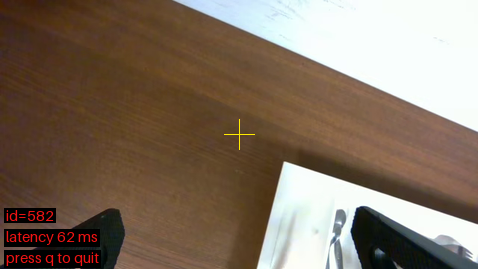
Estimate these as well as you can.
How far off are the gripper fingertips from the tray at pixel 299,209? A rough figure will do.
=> The tray at pixel 299,209 is 33cm away.
